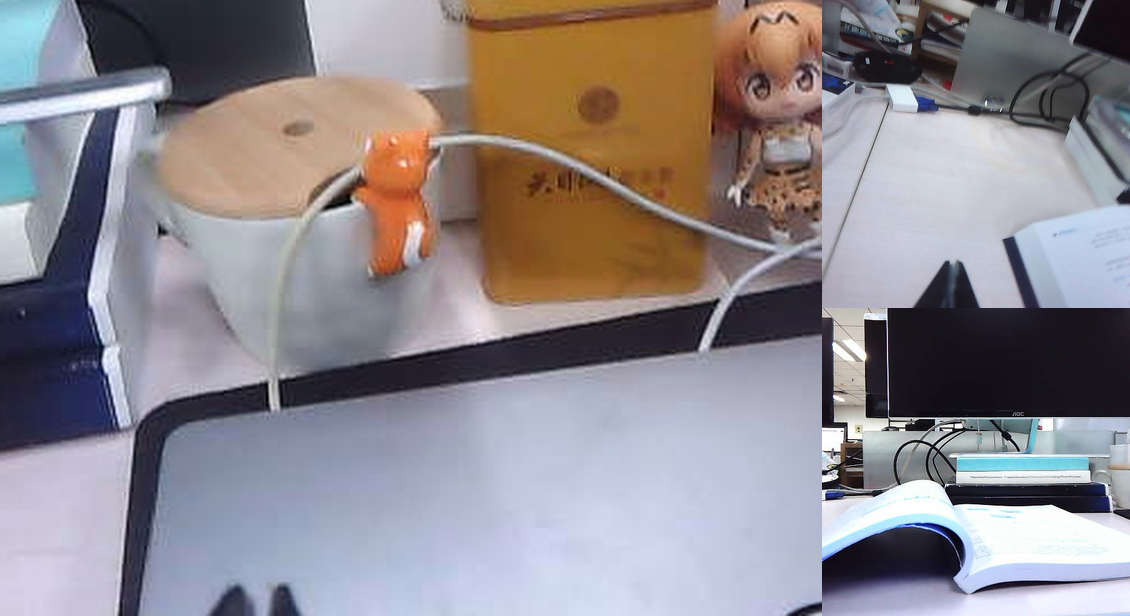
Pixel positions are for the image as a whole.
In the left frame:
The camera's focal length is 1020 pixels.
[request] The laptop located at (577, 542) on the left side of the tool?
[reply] Nope
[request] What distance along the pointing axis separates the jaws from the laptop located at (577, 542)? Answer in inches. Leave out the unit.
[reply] 4
